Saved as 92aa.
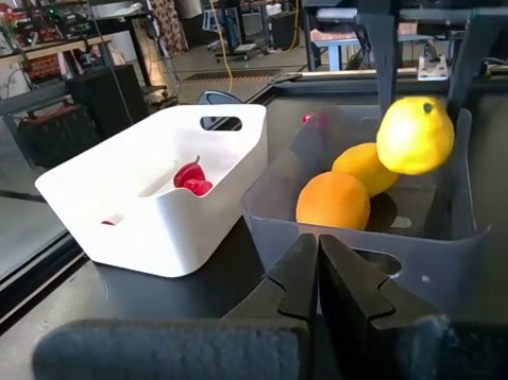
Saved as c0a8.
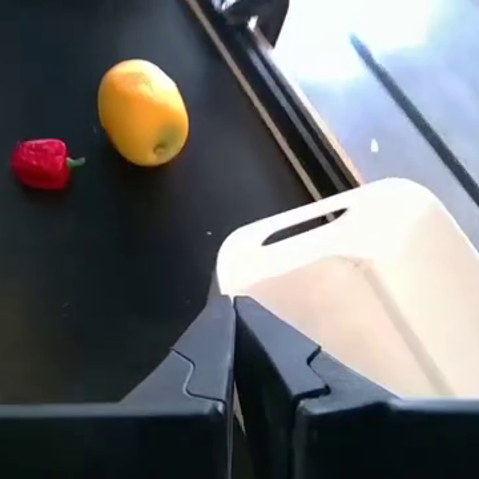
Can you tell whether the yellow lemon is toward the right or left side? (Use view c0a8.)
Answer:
left
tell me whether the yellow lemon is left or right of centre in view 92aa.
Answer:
right
